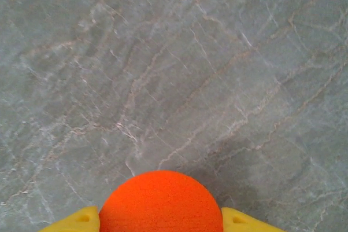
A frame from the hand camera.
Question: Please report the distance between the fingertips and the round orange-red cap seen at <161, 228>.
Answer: 0.020 meters

